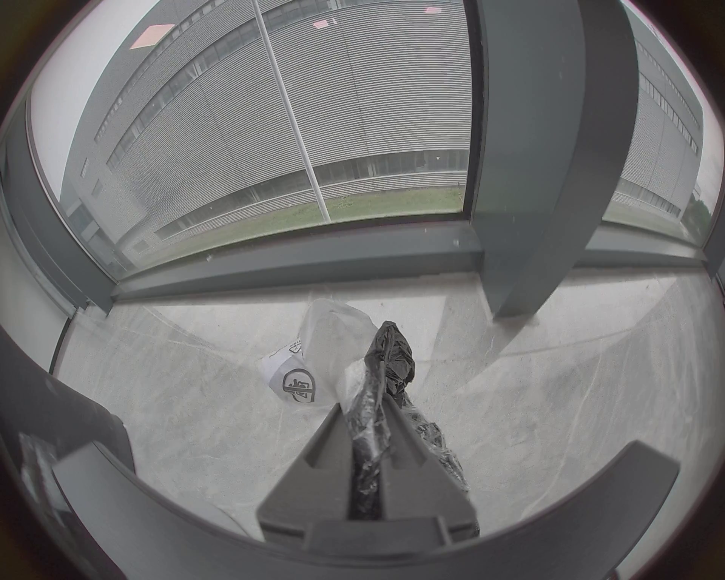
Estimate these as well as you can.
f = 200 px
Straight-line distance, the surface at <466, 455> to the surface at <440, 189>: 13 inches.
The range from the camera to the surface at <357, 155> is 9 inches.
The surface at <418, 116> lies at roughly 7 inches from the camera.
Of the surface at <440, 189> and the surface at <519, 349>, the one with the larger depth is the surface at <440, 189>.
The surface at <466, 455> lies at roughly 6 inches from the camera.
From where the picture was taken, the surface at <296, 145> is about 9 inches away.
